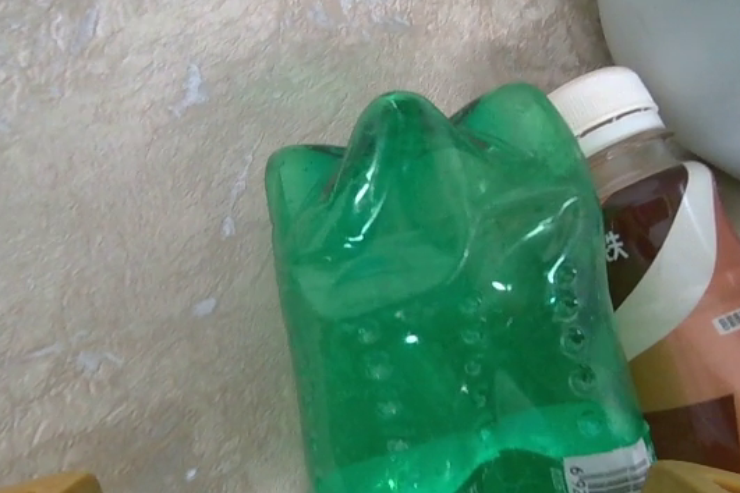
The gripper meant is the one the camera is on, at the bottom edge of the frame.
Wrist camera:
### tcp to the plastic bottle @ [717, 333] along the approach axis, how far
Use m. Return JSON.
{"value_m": 0.021}

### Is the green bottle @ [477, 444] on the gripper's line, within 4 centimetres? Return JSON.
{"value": true}

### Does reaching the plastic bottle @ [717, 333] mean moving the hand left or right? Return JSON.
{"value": "right"}

